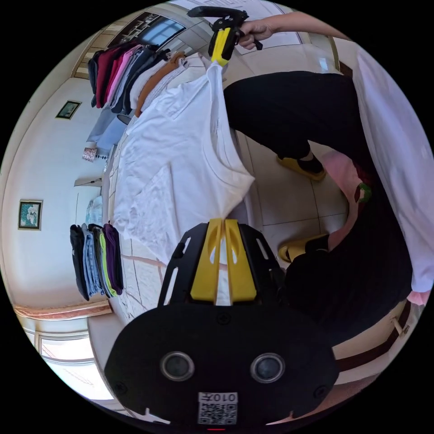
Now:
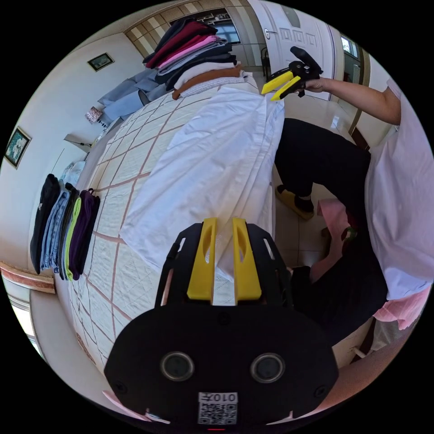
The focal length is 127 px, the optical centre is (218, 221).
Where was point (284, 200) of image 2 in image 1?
[289, 166]
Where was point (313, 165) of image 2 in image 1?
[282, 122]
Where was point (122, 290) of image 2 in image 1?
[144, 293]
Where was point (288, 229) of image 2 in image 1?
[301, 196]
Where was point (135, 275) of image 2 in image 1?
[146, 281]
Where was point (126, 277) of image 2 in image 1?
[143, 284]
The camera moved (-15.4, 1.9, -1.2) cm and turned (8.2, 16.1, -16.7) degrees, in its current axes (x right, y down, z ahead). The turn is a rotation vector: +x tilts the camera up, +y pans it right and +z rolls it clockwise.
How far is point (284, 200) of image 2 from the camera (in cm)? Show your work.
Match in image 1: (289, 166)
Lens distortion: too large to triangulate
Depth by eye ≈ 73.2 cm
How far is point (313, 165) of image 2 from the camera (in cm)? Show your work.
Match in image 1: (282, 122)
Lens distortion: too large to triangulate
Depth by eye ≈ 30.2 cm
